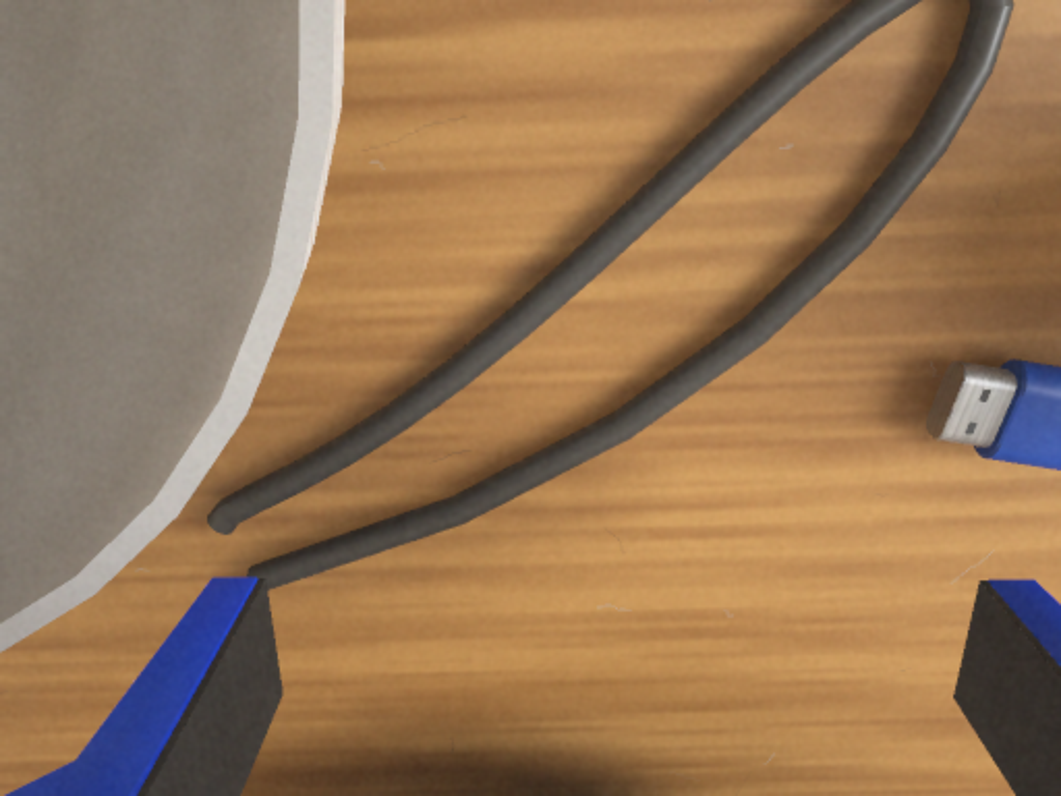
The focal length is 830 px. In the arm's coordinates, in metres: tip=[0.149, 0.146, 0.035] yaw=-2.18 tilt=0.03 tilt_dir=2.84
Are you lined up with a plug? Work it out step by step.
Plug: at (1001, 411)
Spot straight below the gripper: (595, 475)
Offset right in the image: about 0.073 m
Offset up in the image: about 0.018 m
Image right, in the arm's axes = (cos(yaw), sin(yaw)) = (cos(-2.18), sin(-2.18)) = (-0.572, -0.820)
Image up, in the arm's axes = (-sin(yaw), cos(yaw)) = (0.820, -0.572)
Move = offset right * image right + offset up * image up = 0.073 * (-0.572, -0.820) + 0.018 * (0.820, -0.572) = (-0.027, -0.070) m
Goal = tip + move = (0.149, 0.146) + (-0.027, -0.070) = (0.122, 0.076) m
Distance to move = sqrt((-0.027)^2 + (-0.070)^2) = 0.075 m
Lined up (within 0.02 m)? 0.075 >= 0.02, so no
